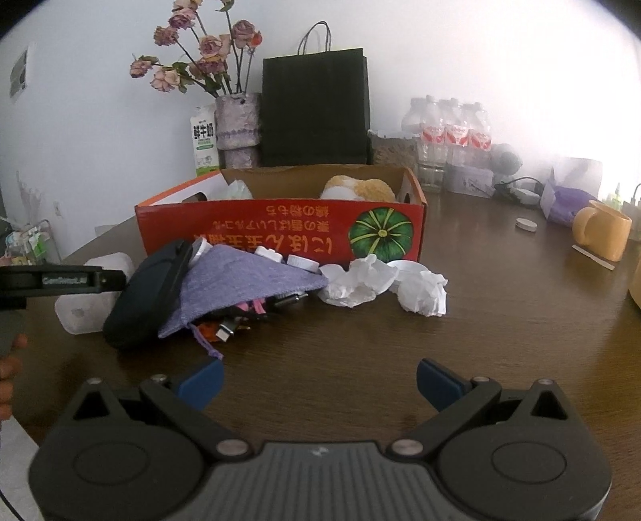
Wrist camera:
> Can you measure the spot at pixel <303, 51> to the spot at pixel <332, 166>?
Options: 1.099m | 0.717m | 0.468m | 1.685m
0.468m
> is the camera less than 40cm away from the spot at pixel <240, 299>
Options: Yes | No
Yes
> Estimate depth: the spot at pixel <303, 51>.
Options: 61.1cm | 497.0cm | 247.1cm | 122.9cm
61.1cm
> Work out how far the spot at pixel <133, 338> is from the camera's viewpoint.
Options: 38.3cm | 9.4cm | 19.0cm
19.0cm
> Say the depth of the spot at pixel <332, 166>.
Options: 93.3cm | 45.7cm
45.7cm
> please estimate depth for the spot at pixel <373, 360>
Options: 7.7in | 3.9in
7.7in
